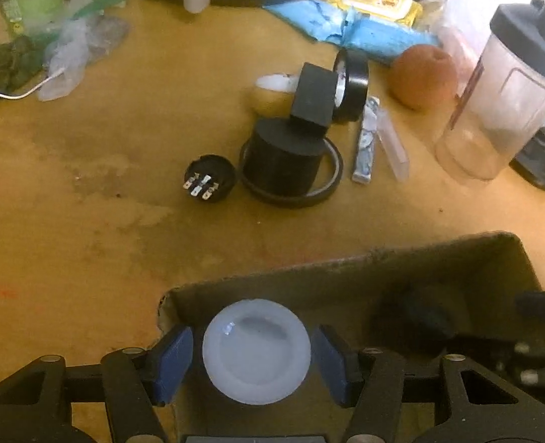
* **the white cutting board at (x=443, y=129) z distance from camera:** no white cutting board in this image
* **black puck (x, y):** (x=283, y=158)
